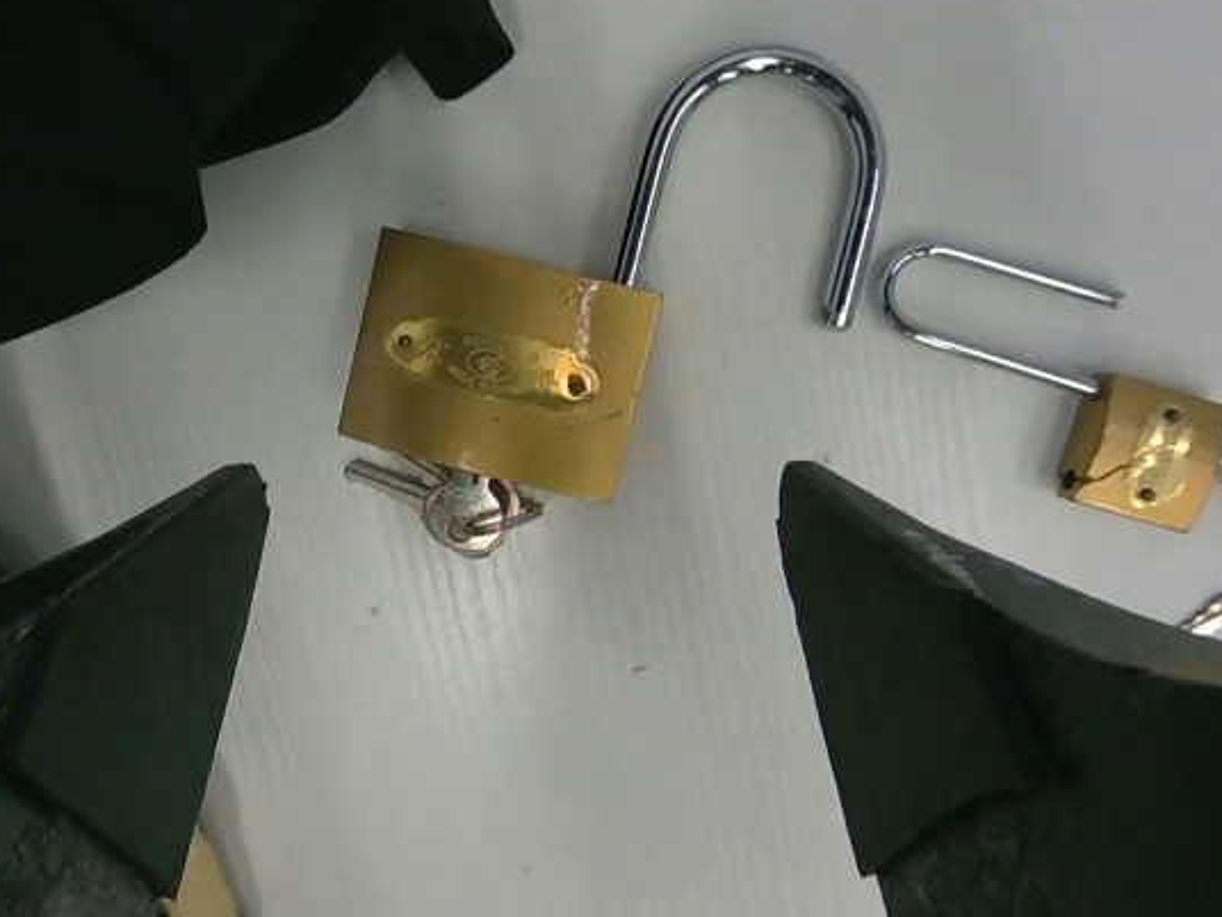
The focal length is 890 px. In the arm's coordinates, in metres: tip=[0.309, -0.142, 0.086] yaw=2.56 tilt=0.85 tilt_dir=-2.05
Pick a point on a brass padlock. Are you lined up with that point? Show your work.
Brass padlock: pixel (1147, 443)
Where the gripper would land if lowered vertically: (546, 444)
Gap right in the picture ~ 0.131 m
Gap up in the picture ~ 0.001 m
Picture right, in the arm's axes = (cos(yaw), sin(yaw)) = (cos(2.56), sin(2.56)) = (-0.836, 0.549)
Picture up, in the arm's axes = (-sin(yaw), cos(yaw)) = (-0.549, -0.836)
Move = gap right * picture right + gap up * picture up = 0.131 * (-0.836, 0.549) + 0.001 * (-0.549, -0.836) = (-0.110, 0.071) m
Goal = tip + move = (0.309, -0.142) + (-0.110, 0.071) = (0.199, -0.071) m
Length of the move = sqrt((-0.110)**2 + 0.071**2) = 0.131 m
Lined up (within 0.02 m)? 0.131 >= 0.02, so no
